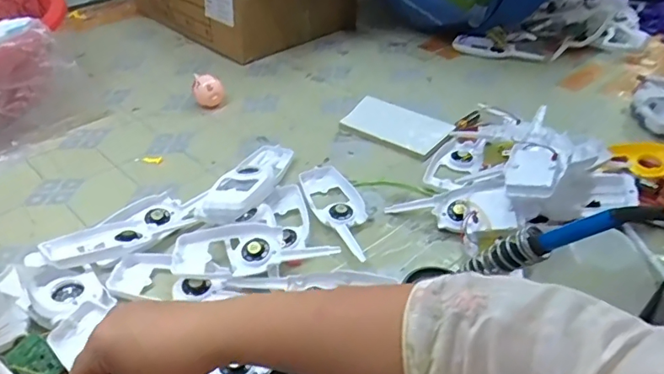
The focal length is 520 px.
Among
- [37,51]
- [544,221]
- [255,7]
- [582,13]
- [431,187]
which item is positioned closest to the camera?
[544,221]

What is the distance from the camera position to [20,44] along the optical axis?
2.275 ft

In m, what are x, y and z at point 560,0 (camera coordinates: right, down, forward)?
(0.507, -0.413, 1.145)

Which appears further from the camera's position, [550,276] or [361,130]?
[361,130]

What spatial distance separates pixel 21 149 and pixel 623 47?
105.2 cm

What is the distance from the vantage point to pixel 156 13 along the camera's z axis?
3.654 feet

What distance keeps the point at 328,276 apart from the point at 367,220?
11.6cm

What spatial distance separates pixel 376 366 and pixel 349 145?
45.5 cm

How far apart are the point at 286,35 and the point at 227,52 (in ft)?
0.390

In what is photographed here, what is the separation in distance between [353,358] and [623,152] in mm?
516

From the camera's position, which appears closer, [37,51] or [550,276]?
[550,276]

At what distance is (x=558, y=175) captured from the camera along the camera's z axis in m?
0.534

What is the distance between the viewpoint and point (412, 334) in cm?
29.5

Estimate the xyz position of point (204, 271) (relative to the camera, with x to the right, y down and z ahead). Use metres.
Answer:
(-0.128, 0.085, 0.519)

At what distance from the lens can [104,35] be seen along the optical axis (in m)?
1.064

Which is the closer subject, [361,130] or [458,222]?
[458,222]

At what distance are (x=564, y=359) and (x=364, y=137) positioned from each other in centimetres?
51.8

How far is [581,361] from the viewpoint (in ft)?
0.837

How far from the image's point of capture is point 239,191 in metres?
0.566

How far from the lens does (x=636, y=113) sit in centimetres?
79.9

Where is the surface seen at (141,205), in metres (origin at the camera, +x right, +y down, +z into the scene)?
(-0.224, 0.022, 0.606)

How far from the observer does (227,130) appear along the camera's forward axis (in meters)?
0.782

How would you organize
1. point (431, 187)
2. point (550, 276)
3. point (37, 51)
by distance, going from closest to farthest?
point (550, 276)
point (431, 187)
point (37, 51)
